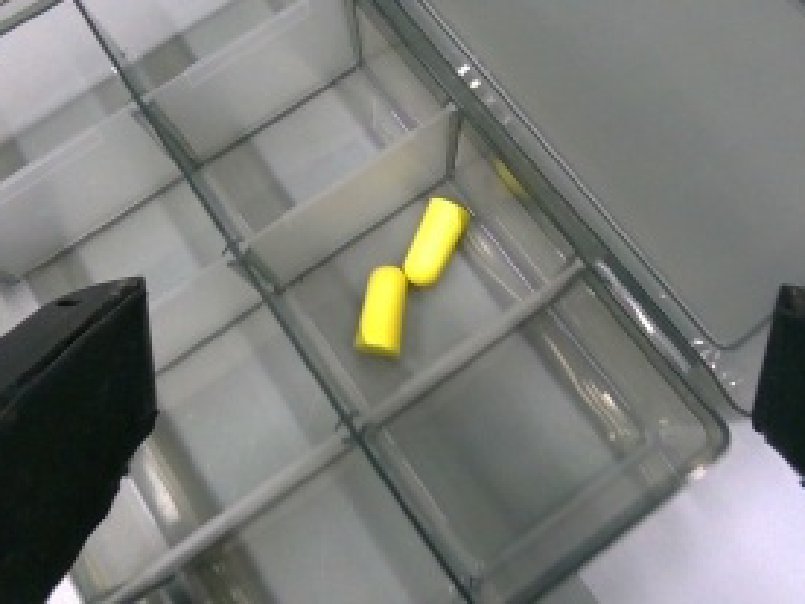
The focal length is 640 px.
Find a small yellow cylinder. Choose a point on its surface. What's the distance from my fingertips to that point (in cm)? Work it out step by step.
Where the fingertips would meet: pixel (439, 290), depth: about 11.2 cm
Small yellow cylinder: pixel (380, 325), depth: about 16.9 cm
Forward = object depth - fingertip depth = 16.9 - 11.2 = 5.7 cm
Right of the fingertips: about -1.1 cm
Down from the fingertips: about 1.3 cm
Straight-line distance = sqrt(forward^2 + right^2 + down^2) = sqrt(5.7^2 + (-1.1)^2 + 1.3^2) = 5.9 cm
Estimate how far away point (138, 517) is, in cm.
17.1
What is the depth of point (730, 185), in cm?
18.4
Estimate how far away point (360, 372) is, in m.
0.178
